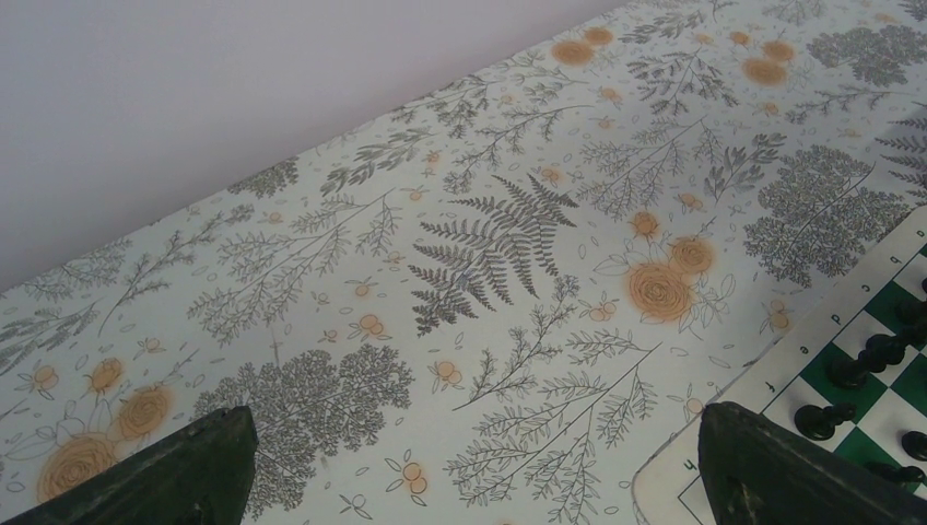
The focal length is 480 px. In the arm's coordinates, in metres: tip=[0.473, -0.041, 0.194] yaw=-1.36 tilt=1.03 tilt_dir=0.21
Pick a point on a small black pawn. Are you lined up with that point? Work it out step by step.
Small black pawn: pixel (905, 475)
Going straight down, the gripper lands at: (475, 521)
Gap right in the image ~ 0.231 m
Gap up in the image ~ 0.022 m
Image right, in the arm's axes = (cos(yaw), sin(yaw)) = (cos(-1.36), sin(-1.36)) = (0.209, -0.978)
Image up, in the arm's axes = (-sin(yaw), cos(yaw)) = (0.978, 0.209)
Move = gap right * image right + gap up * image up = 0.231 * (0.209, -0.978) + 0.022 * (0.978, 0.209) = (0.070, -0.221) m
New position = tip + move = (0.473, -0.041) + (0.070, -0.221) = (0.543, -0.262) m
Distance to move = sqrt(0.070**2 + (-0.221)**2) = 0.232 m
Lined up (within 0.02 m)? 0.232 >= 0.02, so no
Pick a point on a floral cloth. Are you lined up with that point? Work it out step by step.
Floral cloth: pixel (478, 294)
Going straight down, the gripper lands at: (475, 521)
Gap right in the image ~ 0.003 m
Gap up in the image ~ 0.135 m
Image right, in the arm's axes = (cos(yaw), sin(yaw)) = (cos(-1.36), sin(-1.36)) = (0.209, -0.978)
Image up, in the arm's axes = (-sin(yaw), cos(yaw)) = (0.978, 0.209)
Move = gap right * image right + gap up * image up = 0.003 * (0.209, -0.978) + 0.135 * (0.978, 0.209) = (0.133, 0.025) m
New position = tip + move = (0.473, -0.041) + (0.133, 0.025) = (0.606, -0.016) m
Distance to move = sqrt(0.133**2 + 0.025**2) = 0.135 m
Lined up (within 0.02 m)? 0.135 >= 0.02, so no
